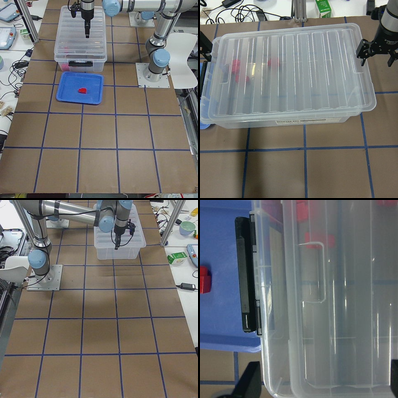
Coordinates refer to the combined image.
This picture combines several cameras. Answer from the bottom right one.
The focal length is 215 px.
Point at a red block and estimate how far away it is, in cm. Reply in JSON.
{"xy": [200, 280], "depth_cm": 45.2}
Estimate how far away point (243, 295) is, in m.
0.325
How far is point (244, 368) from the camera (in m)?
0.490
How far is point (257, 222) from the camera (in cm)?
29.5
